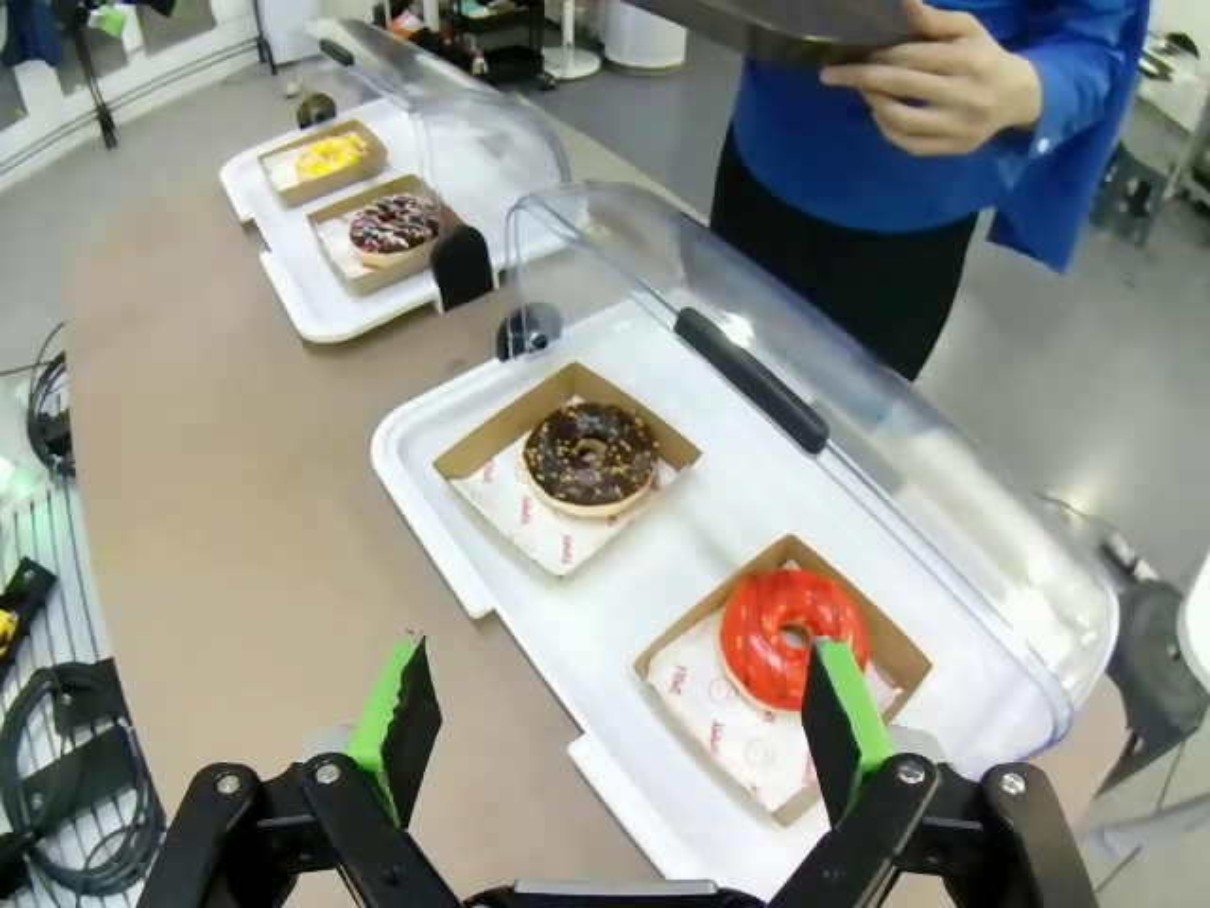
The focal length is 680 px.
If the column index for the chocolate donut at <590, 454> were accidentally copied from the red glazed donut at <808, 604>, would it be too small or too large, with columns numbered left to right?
Too large.

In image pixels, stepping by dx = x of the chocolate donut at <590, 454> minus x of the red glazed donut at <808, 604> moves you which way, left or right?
Left.

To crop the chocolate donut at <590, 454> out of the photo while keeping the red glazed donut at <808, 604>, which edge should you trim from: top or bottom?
Top.

